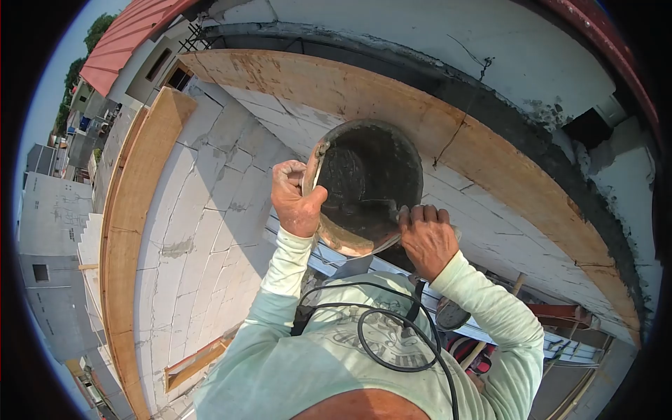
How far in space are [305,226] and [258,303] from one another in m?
0.169

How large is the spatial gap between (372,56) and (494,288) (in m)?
0.459

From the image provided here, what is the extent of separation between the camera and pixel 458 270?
264 mm

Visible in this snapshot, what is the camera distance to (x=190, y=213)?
847 mm

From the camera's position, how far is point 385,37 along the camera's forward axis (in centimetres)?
28.3

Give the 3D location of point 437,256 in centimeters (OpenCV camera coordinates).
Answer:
(13.5, 6.7, 28.2)

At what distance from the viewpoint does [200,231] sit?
0.973 m

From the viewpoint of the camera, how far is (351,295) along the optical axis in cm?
46.2

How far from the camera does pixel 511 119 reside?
260 millimetres

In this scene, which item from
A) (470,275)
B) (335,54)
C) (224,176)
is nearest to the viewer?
(470,275)

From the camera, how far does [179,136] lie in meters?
0.590

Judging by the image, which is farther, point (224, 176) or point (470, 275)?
point (224, 176)

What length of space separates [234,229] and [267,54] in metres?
1.244

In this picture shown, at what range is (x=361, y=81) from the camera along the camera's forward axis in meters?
0.296

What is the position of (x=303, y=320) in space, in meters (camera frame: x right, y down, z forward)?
(-0.089, 0.243, 0.427)

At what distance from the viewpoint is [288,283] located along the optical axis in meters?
0.333

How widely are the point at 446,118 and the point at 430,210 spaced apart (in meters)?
0.148

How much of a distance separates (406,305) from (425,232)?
256 mm

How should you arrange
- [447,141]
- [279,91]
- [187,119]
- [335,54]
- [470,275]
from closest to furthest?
[470,275] → [447,141] → [335,54] → [279,91] → [187,119]

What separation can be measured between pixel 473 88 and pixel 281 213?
37.7 cm

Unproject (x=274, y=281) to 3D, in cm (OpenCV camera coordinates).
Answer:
(-11.1, 11.6, 32.4)

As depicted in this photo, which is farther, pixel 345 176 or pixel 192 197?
pixel 192 197

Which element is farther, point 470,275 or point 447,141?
point 447,141
